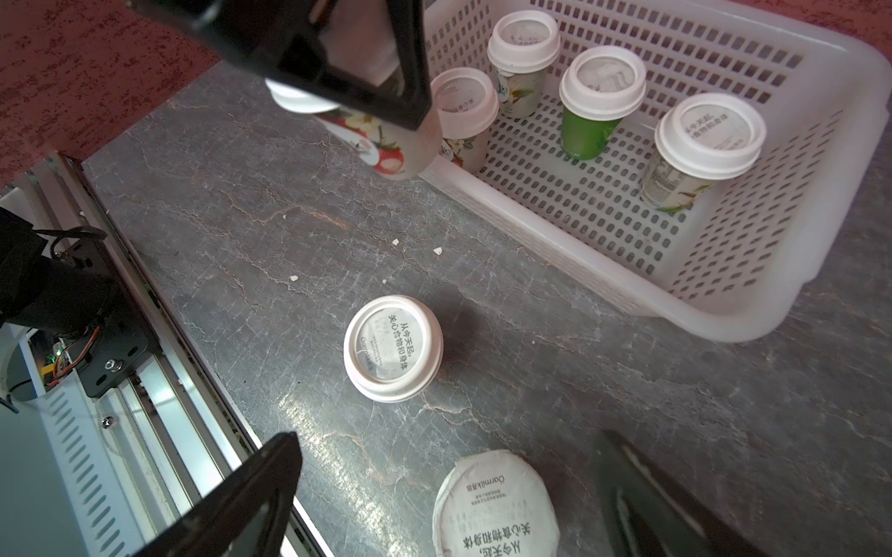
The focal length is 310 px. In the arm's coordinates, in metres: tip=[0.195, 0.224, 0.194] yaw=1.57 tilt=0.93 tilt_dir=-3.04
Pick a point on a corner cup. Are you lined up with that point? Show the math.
Corner cup: at (466, 104)
Going straight down, the gripper lands at: (472, 442)
Offset right in the image ≈ 0.009 m
Offset up in the image ≈ 0.277 m
Image right, in the arm's axes = (cos(yaw), sin(yaw)) = (cos(1.57), sin(1.57)) = (0.001, 1.000)
Image up, in the arm's axes = (-sin(yaw), cos(yaw)) = (-1.000, 0.001)
Move = offset right × image right + offset up × image up = 0.009 × (0.001, 1.000) + 0.277 × (-1.000, 0.001) = (-0.277, 0.009) m
Goal = tip + move = (0.195, 0.224) + (-0.277, 0.009) = (-0.082, 0.233) m
Distance to move = √((-0.277)² + 0.009²) = 0.277 m
Lined up (within 0.02 m)? 0.277 ≥ 0.02, so no
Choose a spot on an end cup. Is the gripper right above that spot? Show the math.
End cup: at (710, 135)
Going straight down, the gripper lands at: (472, 442)
Offset right in the image ≈ 0.205 m
Offset up in the image ≈ 0.210 m
Image right, in the arm's axes = (cos(yaw), sin(yaw)) = (cos(1.57), sin(1.57)) = (0.001, 1.000)
Image up, in the arm's axes = (-sin(yaw), cos(yaw)) = (-1.000, 0.001)
Move = offset right × image right + offset up × image up = 0.205 × (0.001, 1.000) + 0.210 × (-1.000, 0.001) = (-0.210, 0.205) m
Goal = tip + move = (0.195, 0.224) + (-0.210, 0.205) = (-0.015, 0.429) m
Distance to move = √((-0.210)² + 0.205²) = 0.293 m
Lined up (within 0.02 m)? 0.293 ≥ 0.02, so no
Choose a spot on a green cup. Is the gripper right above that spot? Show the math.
Green cup: at (602, 82)
Going straight down, the gripper lands at: (472, 442)
Offset right in the image ≈ 0.134 m
Offset up in the image ≈ 0.277 m
Image right, in the arm's axes = (cos(yaw), sin(yaw)) = (cos(1.57), sin(1.57)) = (0.001, 1.000)
Image up, in the arm's axes = (-sin(yaw), cos(yaw)) = (-1.000, 0.001)
Move = offset right × image right + offset up × image up = 0.134 × (0.001, 1.000) + 0.277 × (-1.000, 0.001) = (-0.277, 0.134) m
Goal = tip + move = (0.195, 0.224) + (-0.277, 0.134) = (-0.082, 0.358) m
Distance to move = √((-0.277)² + 0.134²) = 0.308 m
Lined up (within 0.02 m)? 0.308 ≥ 0.02, so no
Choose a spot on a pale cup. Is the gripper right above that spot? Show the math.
Pale cup: at (524, 42)
Going straight down, the gripper lands at: (472, 442)
Offset right in the image ≈ 0.071 m
Offset up in the image ≈ 0.344 m
Image right, in the arm's axes = (cos(yaw), sin(yaw)) = (cos(1.57), sin(1.57)) = (0.001, 1.000)
Image up, in the arm's axes = (-sin(yaw), cos(yaw)) = (-1.000, 0.001)
Move = offset right × image right + offset up × image up = 0.071 × (0.001, 1.000) + 0.344 × (-1.000, 0.001) = (-0.344, 0.071) m
Goal = tip + move = (0.195, 0.224) + (-0.344, 0.071) = (-0.149, 0.295) m
Distance to move = √((-0.344)² + 0.071²) = 0.351 m
Lined up (within 0.02 m)? 0.351 ≥ 0.02, so no
